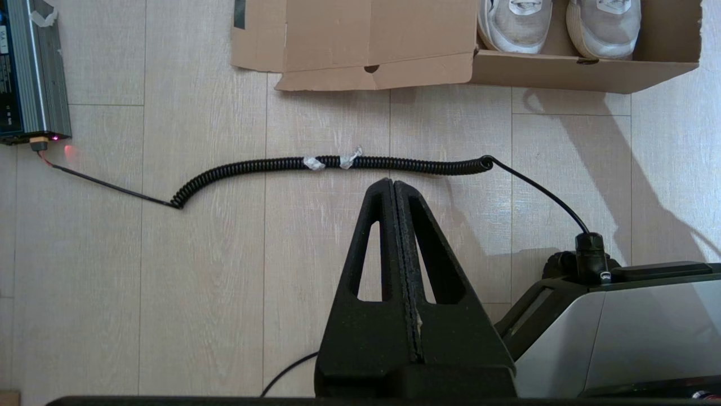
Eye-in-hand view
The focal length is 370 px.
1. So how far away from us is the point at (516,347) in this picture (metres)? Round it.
0.38 metres.
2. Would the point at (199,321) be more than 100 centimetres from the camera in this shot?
No.
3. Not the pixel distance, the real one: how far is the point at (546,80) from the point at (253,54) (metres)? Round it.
0.48 metres.
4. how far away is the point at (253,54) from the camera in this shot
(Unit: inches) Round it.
24 inches.
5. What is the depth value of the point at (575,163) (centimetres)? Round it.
61 centimetres.
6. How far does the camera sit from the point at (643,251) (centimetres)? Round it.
61 centimetres.
